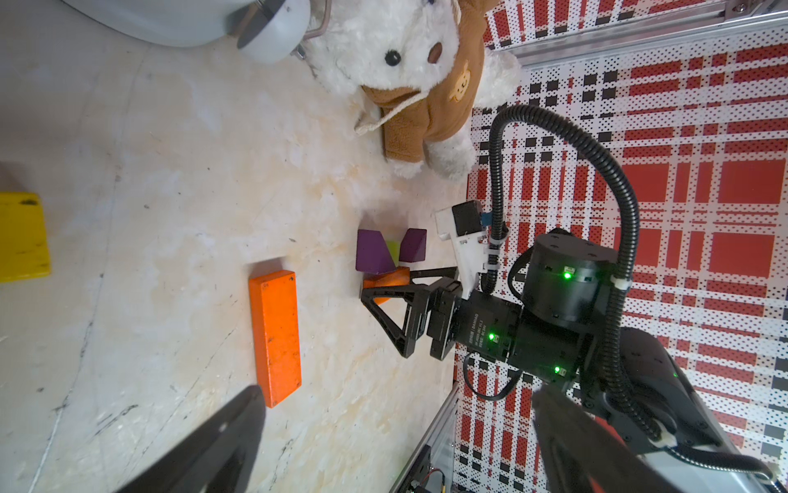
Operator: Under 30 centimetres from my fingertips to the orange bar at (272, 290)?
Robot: Yes.
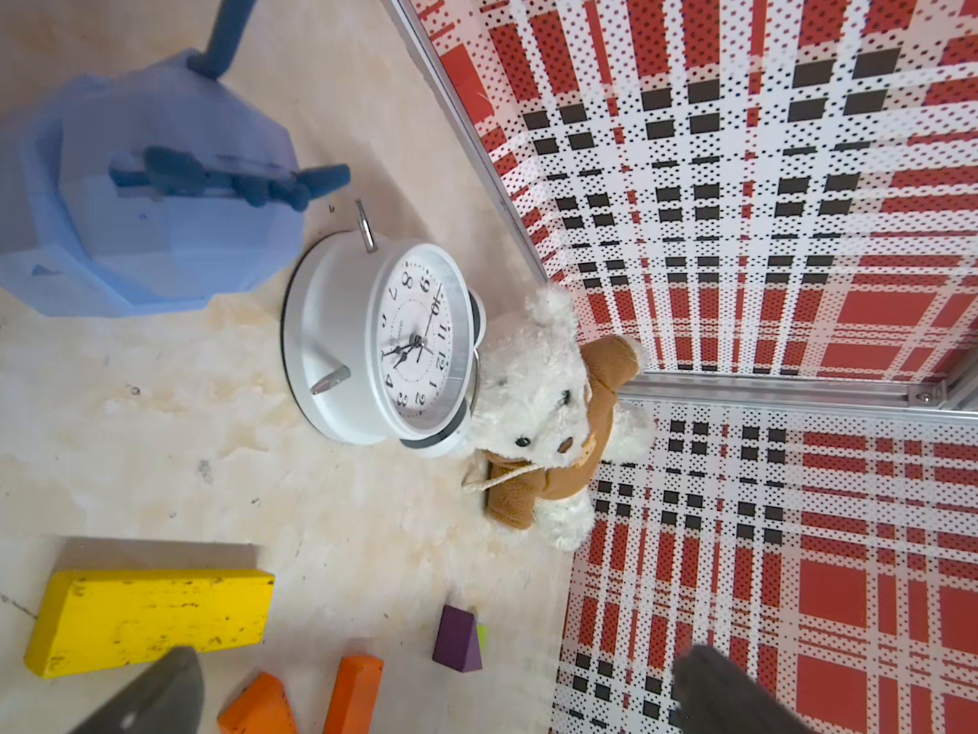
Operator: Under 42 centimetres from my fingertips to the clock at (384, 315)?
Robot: Yes.
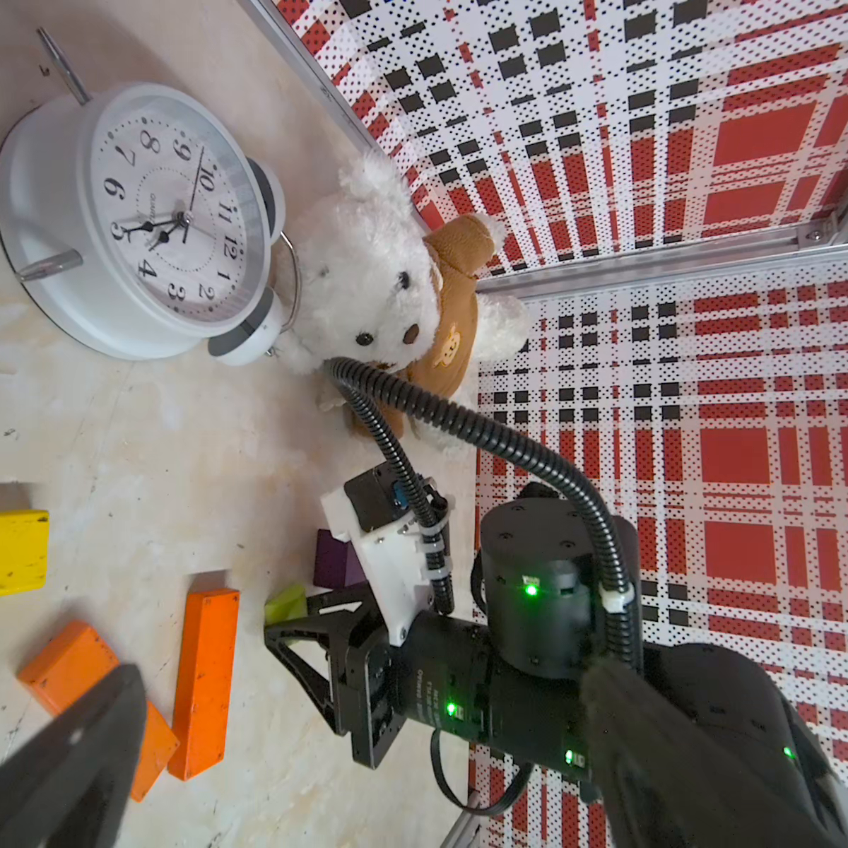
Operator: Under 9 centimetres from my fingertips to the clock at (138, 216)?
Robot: No.
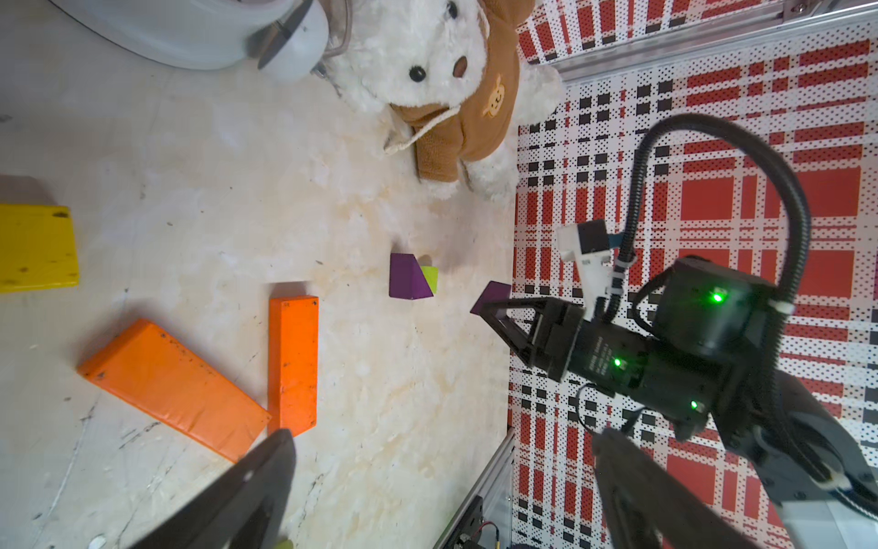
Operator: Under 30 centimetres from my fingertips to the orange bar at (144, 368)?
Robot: Yes.
